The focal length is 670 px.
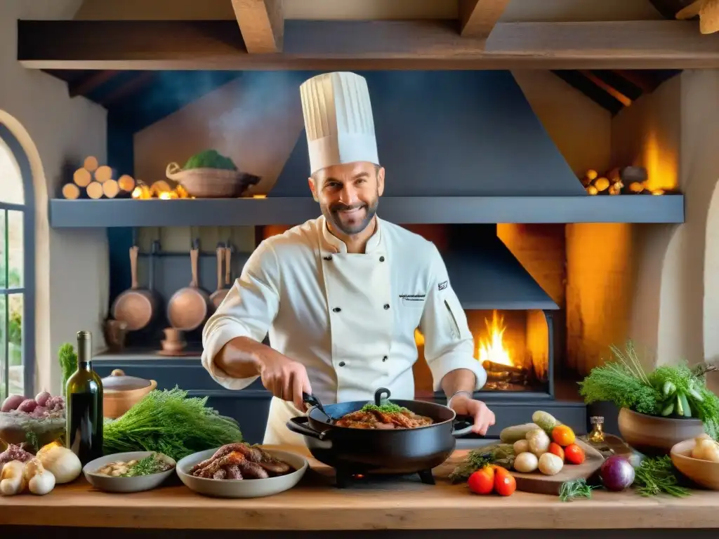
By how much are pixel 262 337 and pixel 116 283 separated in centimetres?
289

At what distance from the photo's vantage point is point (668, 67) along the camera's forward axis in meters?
3.53

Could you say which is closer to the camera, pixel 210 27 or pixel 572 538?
pixel 572 538

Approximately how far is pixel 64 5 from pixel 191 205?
4.43 feet

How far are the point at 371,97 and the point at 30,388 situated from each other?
8.68 feet

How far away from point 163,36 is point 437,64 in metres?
1.43

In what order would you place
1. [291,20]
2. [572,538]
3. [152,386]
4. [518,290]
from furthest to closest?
[518,290] → [291,20] → [152,386] → [572,538]

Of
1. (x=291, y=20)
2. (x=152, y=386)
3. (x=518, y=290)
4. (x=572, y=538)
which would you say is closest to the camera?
(x=572, y=538)

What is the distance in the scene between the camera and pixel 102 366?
13.2ft

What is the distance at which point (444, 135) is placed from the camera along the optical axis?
4141mm

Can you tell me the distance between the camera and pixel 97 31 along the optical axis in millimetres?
3410

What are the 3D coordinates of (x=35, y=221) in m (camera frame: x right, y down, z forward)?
(-1.81, -0.27, 3.72)

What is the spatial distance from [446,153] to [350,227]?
2126 millimetres

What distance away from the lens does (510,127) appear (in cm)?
413

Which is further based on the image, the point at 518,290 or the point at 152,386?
the point at 518,290

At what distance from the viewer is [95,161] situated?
3973mm

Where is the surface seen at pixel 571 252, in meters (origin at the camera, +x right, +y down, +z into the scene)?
(1.59, -0.13, 5.00)

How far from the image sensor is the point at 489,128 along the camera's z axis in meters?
4.14

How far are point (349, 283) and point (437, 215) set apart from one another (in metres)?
1.65

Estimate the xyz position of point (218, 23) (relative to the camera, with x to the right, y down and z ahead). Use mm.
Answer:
(-722, -1256, 3402)

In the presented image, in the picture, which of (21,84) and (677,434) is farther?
(21,84)

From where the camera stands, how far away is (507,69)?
13.7 feet

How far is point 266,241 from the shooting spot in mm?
2340
